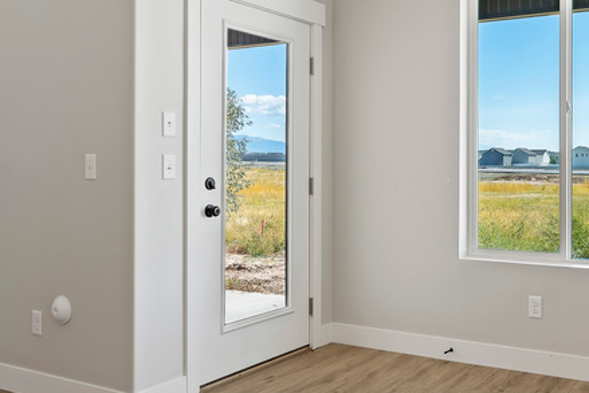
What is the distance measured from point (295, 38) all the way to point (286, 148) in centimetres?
70

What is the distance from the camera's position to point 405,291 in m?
4.20

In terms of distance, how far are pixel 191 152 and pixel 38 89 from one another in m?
0.86

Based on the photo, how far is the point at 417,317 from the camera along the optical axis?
163 inches

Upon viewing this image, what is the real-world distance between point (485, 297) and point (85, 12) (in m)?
2.66

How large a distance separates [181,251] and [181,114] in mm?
701

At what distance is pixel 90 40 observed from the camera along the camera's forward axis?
3.49 meters

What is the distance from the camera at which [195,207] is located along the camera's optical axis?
143 inches

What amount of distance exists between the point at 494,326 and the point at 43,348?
8.01ft

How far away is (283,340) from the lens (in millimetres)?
4214

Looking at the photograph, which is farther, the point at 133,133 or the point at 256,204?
the point at 256,204

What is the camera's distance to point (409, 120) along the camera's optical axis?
163 inches

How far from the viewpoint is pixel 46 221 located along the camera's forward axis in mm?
3727

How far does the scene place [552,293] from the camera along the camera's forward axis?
358 cm

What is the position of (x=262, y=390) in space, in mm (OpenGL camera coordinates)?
(-143, -1025, -3637)

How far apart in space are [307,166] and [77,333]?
1.62m

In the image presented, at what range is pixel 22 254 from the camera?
386 cm

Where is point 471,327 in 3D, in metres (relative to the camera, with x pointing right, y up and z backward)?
(1.08, -0.81, -3.91)

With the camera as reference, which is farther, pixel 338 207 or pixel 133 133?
pixel 338 207

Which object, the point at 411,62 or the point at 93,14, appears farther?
the point at 411,62

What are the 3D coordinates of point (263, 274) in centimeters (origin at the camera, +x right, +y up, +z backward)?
(-16, -46, -406)
